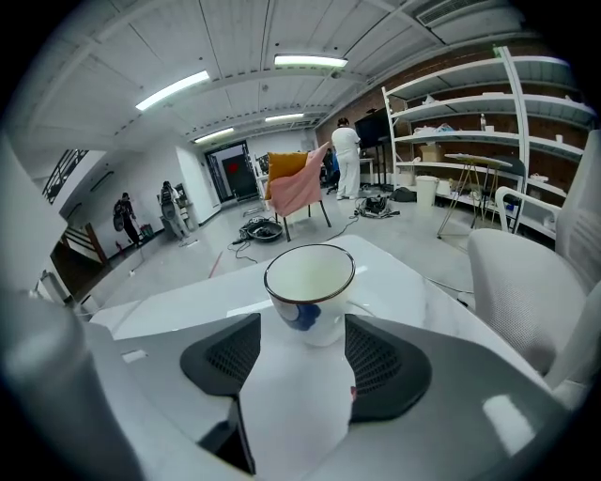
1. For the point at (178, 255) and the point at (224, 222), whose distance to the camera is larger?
The point at (224, 222).
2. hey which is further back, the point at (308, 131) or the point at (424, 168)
The point at (308, 131).
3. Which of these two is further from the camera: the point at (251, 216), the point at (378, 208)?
The point at (251, 216).
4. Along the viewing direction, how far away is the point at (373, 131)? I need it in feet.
7.7 feet.
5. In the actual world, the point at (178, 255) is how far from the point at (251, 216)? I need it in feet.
5.1 feet.
